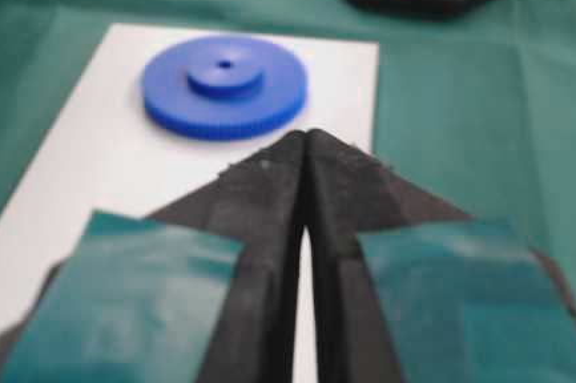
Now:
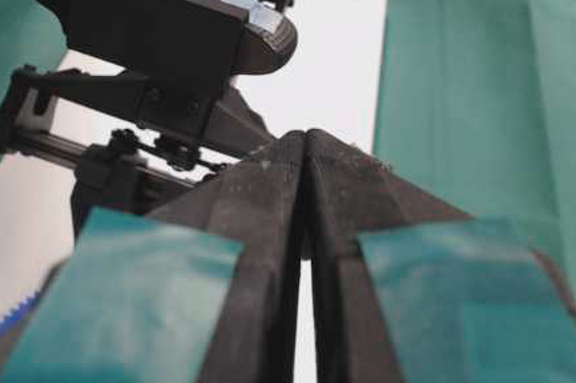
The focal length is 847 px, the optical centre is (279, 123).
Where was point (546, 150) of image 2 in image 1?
[540, 201]
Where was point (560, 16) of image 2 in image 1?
[550, 63]
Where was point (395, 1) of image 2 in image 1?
[386, 53]
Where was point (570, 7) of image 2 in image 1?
[559, 53]
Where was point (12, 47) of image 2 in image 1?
[7, 105]
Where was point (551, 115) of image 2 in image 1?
[544, 164]
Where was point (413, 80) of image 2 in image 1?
[406, 131]
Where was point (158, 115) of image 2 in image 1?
moved
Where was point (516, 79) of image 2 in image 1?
[509, 128]
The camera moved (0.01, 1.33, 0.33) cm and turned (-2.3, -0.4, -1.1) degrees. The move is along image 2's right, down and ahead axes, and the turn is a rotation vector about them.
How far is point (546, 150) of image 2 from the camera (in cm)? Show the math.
In image 1: (540, 201)
Lens distortion: small
Without the rotation = (540, 201) rotated by (2.3, 0.4, 1.1) degrees = (544, 172)
Disparity in y = 172 - 150 = 22 px
Pixels from centre = 172 - 123 = 49 px
Depth = (focal length * move down - pixels from centre * move ahead) / disparity = (847 * 1.33 - 49 * 0.33) / 22 = (1126.51 - 16.17) / 22 = 1110.34 / 22 = 50.5 cm
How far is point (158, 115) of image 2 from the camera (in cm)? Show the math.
In image 1: it moved, so can't triangulate
Depth by eye ~ 32.8 cm
